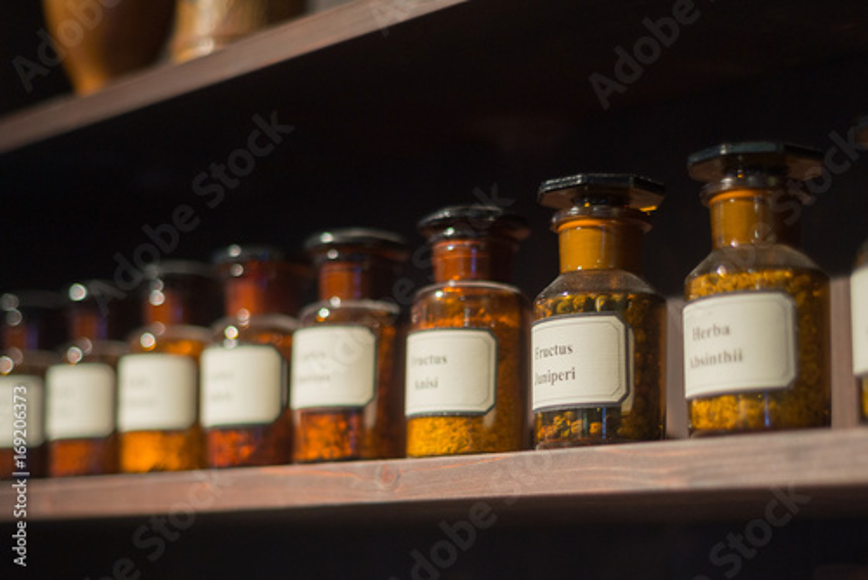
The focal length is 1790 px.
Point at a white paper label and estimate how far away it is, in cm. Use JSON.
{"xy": [738, 344], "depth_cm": 85.7}
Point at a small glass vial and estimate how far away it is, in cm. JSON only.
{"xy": [754, 299], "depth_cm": 86.1}
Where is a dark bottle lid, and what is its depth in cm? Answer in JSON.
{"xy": [756, 160], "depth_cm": 89.9}
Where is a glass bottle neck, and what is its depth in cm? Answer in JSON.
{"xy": [750, 217], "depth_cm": 90.7}
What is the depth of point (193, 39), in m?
1.169
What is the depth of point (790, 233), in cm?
90.8
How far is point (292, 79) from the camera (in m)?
1.076
